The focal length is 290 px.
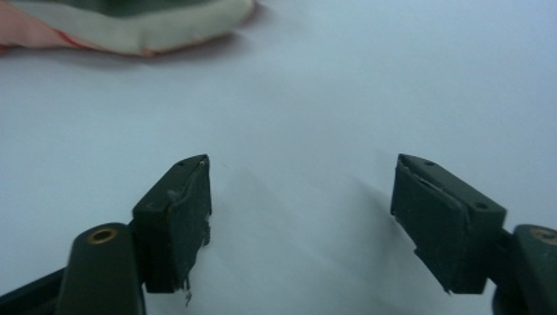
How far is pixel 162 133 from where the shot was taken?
128 mm

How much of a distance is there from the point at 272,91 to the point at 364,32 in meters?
0.075

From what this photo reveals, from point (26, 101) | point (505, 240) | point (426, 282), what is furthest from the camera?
point (26, 101)

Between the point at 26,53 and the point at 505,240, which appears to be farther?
the point at 26,53

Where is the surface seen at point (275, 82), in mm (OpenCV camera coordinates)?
(-1, -39, 147)

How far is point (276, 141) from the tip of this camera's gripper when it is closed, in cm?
2.3

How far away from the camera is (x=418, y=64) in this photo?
0.159 m

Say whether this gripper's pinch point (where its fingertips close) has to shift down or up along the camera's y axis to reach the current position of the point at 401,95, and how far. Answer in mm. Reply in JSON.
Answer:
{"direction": "up", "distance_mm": 39}

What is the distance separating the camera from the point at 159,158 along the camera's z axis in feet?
0.400

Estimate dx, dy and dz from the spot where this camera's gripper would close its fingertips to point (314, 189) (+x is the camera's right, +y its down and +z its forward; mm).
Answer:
(6, 7, 4)

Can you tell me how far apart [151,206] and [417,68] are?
15.4 centimetres

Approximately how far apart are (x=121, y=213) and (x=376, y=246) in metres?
0.098

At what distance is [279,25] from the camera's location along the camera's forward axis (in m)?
0.170

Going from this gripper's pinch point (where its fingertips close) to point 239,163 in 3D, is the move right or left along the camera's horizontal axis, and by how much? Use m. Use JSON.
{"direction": "left", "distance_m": 0.025}

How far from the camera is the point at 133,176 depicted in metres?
0.118

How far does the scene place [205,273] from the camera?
10.0 centimetres

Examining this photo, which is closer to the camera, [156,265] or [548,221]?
[156,265]

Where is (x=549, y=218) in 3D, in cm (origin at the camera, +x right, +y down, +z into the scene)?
(11.3, 2.6, 11.8)

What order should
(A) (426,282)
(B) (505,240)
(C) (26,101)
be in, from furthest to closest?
(C) (26,101) → (A) (426,282) → (B) (505,240)

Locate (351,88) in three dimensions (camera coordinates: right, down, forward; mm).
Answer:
(38, -36, 148)

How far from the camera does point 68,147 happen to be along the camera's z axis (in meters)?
0.123

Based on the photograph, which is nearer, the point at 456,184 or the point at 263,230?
the point at 456,184

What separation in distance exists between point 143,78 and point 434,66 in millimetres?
157

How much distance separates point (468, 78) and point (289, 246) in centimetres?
13.6

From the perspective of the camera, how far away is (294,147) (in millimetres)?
126

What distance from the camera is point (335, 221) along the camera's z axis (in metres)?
0.110
